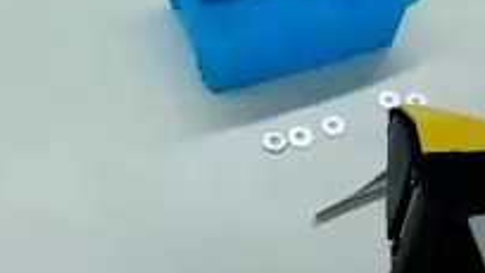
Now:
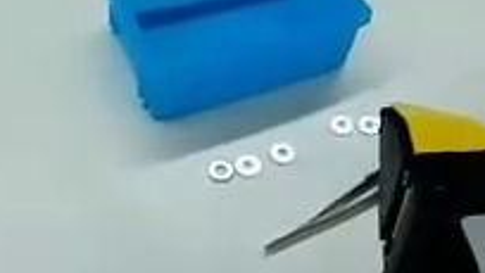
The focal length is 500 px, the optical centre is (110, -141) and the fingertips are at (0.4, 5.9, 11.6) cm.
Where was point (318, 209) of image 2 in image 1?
[367, 180]
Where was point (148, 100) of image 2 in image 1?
[206, 73]
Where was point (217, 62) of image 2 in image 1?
[274, 35]
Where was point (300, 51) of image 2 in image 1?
[352, 27]
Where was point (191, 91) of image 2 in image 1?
[248, 64]
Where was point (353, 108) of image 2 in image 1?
[399, 84]
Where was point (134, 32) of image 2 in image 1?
[194, 7]
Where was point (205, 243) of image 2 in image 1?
[252, 214]
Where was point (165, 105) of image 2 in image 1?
[221, 78]
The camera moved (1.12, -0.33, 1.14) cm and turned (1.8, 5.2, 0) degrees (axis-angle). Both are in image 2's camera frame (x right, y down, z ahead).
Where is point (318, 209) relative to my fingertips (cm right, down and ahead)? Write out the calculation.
Same point in image 1: (367, 180)
Lens distortion: too large to triangulate
Estimated depth ≈ 22.0 cm
Right of the camera ≈ 12.1 cm
Down from the camera ≈ 20.4 cm
Offset = (right, down, depth) − fingertips = (12.1, 20.4, 22.0) − (0.4, 5.9, 11.6) = (11.7, 14.5, 10.4) cm
Between the fingers? no
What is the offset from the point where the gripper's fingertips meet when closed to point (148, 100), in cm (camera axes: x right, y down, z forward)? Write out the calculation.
Same point in image 1: (206, 73)
Lens distortion: too large to triangulate
Estimated depth ≈ 28.5 cm
Right of the camera ≈ 2.3 cm
Down from the camera ≈ 15.0 cm
Offset = (right, down, depth) − fingertips = (2.3, 15.0, 28.5) − (0.4, 5.9, 11.6) = (1.9, 9.1, 16.9) cm
Between the fingers? no
